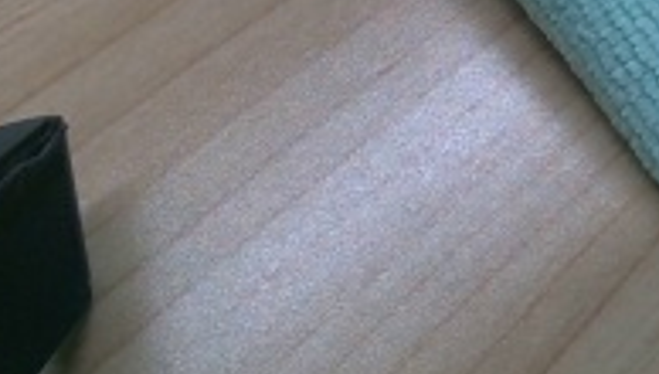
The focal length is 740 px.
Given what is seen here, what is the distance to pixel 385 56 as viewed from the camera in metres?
0.108

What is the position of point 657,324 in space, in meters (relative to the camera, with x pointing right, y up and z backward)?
(0.042, -0.018, -0.092)

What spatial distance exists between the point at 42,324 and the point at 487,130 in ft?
0.201

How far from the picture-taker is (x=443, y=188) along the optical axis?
0.101 meters

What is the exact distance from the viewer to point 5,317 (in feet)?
0.242

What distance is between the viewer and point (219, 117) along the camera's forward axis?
106mm

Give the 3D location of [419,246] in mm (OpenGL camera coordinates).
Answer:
(12, -8, -98)

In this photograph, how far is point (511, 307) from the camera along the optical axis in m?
0.094

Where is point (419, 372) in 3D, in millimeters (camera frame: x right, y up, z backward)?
(11, -23, -92)

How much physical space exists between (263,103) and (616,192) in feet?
0.168

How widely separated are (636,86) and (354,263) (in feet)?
0.139

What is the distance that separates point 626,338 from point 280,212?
4.8cm

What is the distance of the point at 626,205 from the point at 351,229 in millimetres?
38

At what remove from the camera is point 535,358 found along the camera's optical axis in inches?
3.62

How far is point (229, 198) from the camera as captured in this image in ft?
0.334

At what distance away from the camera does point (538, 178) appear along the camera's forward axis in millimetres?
100

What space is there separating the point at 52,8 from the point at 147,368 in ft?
0.186

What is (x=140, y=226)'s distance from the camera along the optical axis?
0.101 metres
